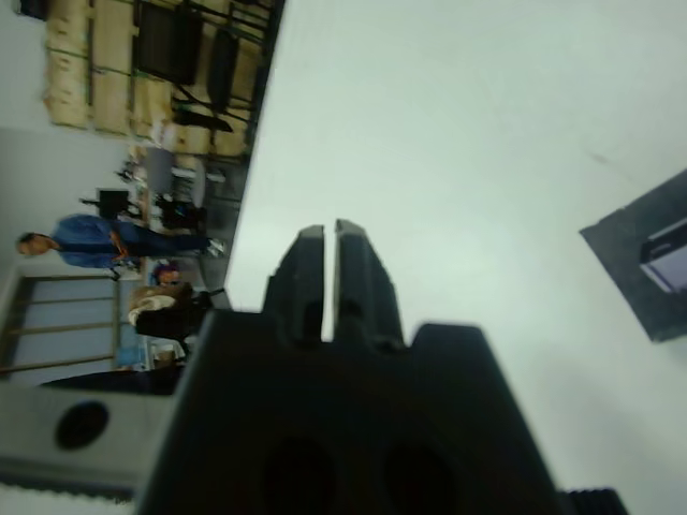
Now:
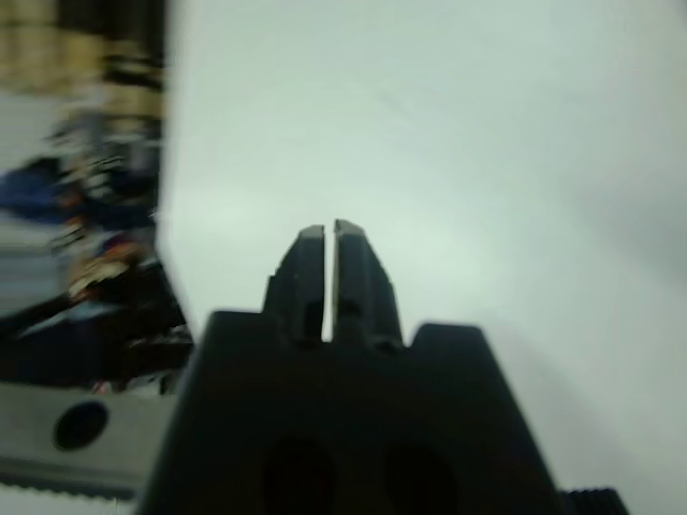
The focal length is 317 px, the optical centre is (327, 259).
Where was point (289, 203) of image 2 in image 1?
[422, 270]
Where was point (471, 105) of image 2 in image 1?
out of view
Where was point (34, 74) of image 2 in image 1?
[108, 117]
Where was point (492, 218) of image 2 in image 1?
out of view
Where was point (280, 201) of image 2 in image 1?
[408, 266]
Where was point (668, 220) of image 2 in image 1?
out of view
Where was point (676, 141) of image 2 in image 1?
out of view
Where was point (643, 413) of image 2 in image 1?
out of view
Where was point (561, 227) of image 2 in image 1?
out of view
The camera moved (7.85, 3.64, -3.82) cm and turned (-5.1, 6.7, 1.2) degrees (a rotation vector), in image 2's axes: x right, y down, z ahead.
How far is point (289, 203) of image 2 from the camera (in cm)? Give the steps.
Same point in image 1: (422, 270)
Lens distortion: small
With the camera's turn undone = (422, 270) rotated by (5.1, -6.7, -1.2) degrees = (383, 240)
Parallax in x = 383 − 289 = 94 px
Pixels from centre = 383 − 327 = 56 px
Depth = (focal length × move right − pixels from centre × move ahead) / parallax = (317 × 7.85 − 56 × (-3.82)) / 94 = (2488.45 − (-213.92)) / 94 = 2702.37 / 94 = 28.7 cm
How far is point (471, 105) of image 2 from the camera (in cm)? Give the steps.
Same point in image 1: out of view, so can't triangulate
Depth ≈ 16.0 cm
